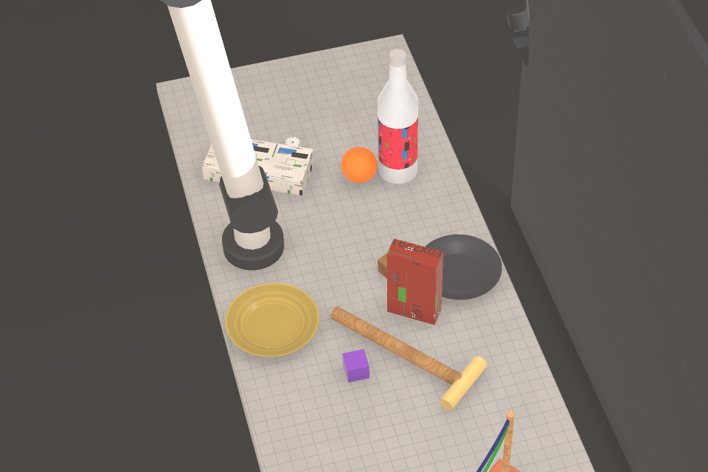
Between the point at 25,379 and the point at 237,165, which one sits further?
the point at 25,379

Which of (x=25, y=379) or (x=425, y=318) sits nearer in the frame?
(x=425, y=318)

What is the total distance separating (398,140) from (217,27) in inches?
21.88

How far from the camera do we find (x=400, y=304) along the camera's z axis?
9.110ft

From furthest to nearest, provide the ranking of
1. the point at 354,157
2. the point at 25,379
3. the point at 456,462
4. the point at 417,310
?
1. the point at 25,379
2. the point at 354,157
3. the point at 417,310
4. the point at 456,462

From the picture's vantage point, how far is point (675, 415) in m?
2.98

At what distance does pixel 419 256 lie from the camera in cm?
267.7

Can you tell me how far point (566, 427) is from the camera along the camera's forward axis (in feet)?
8.64

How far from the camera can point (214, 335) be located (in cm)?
359.2

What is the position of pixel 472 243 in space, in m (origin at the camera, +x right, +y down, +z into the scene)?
(0.220, 0.013, 2.890)

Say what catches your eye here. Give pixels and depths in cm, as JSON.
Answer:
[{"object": "bottle", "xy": [397, 124], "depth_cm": 289.1}, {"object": "box", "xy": [414, 281], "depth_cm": 271.2}]

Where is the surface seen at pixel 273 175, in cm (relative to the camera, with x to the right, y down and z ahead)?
(-15.3, -11.5, 297.9)

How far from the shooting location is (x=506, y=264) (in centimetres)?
371.2

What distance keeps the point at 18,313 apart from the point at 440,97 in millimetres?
1235

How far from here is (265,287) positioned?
2829mm

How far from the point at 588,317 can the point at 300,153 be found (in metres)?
0.80

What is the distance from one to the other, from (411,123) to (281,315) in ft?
1.43

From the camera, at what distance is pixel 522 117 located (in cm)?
356.3
